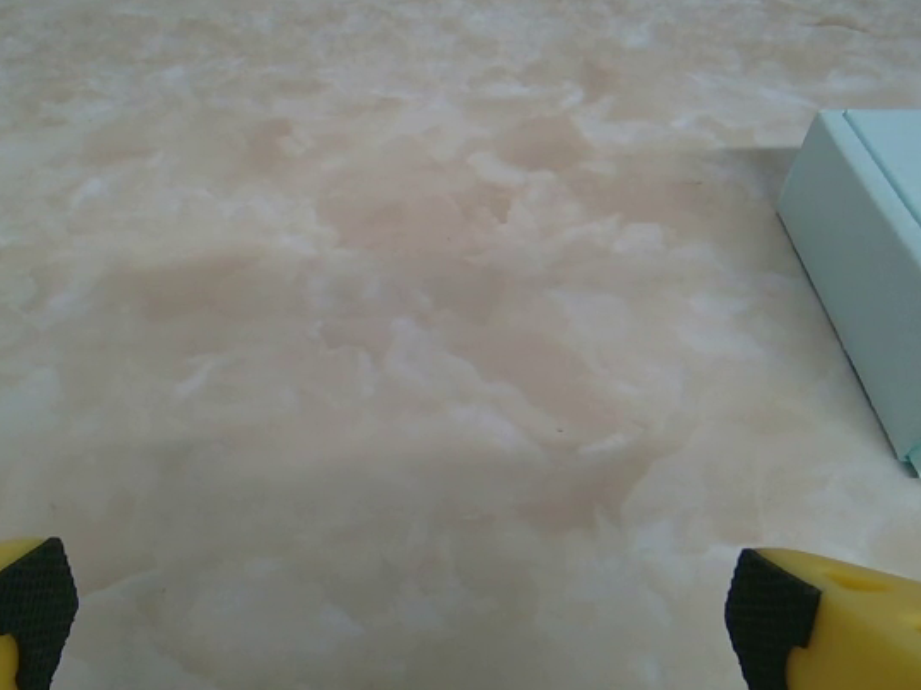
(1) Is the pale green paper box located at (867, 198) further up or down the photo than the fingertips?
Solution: up
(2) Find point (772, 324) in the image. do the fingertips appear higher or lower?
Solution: lower
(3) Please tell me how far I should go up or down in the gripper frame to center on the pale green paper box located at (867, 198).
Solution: 25 mm up
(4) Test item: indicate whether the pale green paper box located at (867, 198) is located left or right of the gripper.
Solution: right
